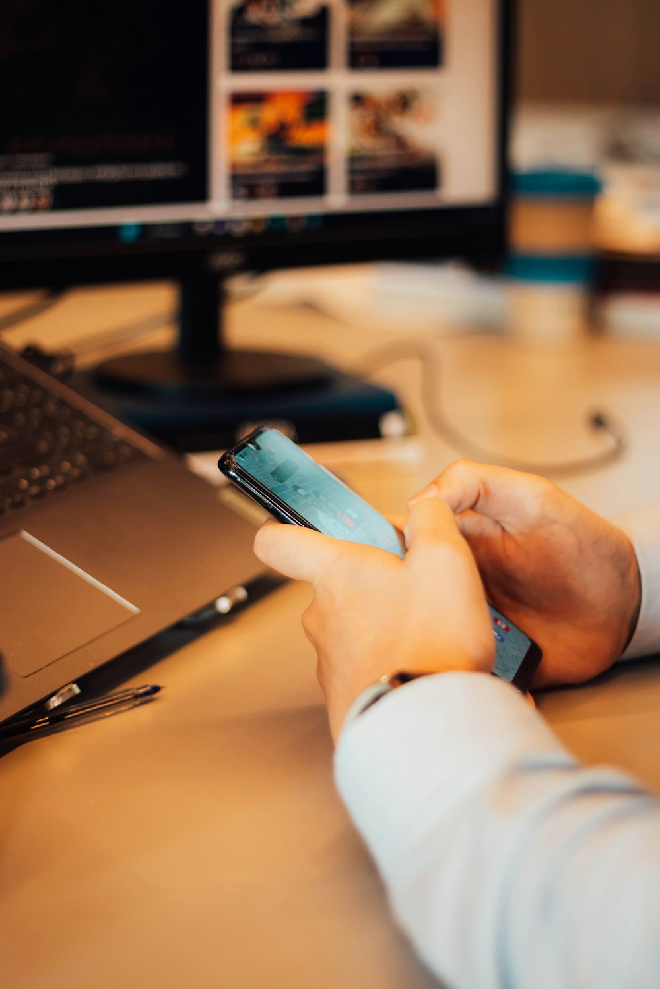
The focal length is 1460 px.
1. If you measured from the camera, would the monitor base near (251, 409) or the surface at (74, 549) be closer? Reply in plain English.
Going with the surface at (74, 549).
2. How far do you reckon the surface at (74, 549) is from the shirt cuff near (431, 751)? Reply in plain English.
That's roughly 22.6 cm.
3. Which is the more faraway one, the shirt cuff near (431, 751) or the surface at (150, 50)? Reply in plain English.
The more distant is the surface at (150, 50).
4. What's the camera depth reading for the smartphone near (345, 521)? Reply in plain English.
About 63.6 cm from the camera.
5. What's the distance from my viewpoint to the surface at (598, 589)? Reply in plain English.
The depth is 67.1 cm.
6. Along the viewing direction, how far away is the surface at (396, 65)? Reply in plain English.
Roughly 96.3 cm.
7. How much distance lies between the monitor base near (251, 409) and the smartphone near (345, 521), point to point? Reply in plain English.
Best guess: 27.6 cm.
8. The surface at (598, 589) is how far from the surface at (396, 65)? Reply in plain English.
Just about 44.5 cm.
